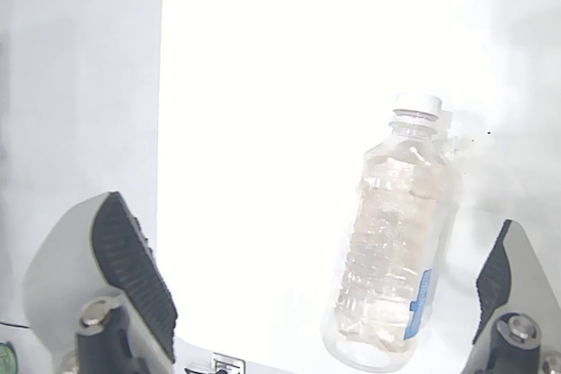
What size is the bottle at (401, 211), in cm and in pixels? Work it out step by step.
Physical size: about 21.4 cm
Edges: (363, 369), (430, 95)
Size in the image = sqrt((430 - 363)^2 + (369 - 95)^2) = 282 px
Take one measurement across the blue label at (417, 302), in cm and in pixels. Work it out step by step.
Physical size: about 4.5 cm
Edges: (410, 338), (424, 272)
Size in the image = sqrt((424 - 410)^2 + (338 - 272)^2) = 67 px
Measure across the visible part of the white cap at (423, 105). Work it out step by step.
Physical size: about 3.3 cm
Edges: (395, 99), (440, 109)
Size in the image = sqrt((440 - 395)^2 + (109 - 99)^2) = 46 px
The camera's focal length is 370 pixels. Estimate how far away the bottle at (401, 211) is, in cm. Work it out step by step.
Depth = focal length * physical size / size in the image = 370 * 21.4 / 282 = 28.1 cm
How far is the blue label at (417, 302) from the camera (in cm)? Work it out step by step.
Depth = focal length * physical size / size in the image = 370 * 4.5 / 67 = 24.9 cm
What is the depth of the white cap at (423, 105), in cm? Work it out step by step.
Depth = focal length * physical size / size in the image = 370 * 3.3 / 46 = 26.5 cm
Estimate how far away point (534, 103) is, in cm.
24.1
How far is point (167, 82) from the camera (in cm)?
34.7
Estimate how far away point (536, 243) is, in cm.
24.5
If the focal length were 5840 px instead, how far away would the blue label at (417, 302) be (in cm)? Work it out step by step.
Depth = focal length * physical size / size in the image = 5840 * 4.5 / 67 = 392.2 cm
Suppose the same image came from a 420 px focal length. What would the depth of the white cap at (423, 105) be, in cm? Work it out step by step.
Depth = focal length * physical size / size in the image = 420 * 3.3 / 46 = 30.1 cm
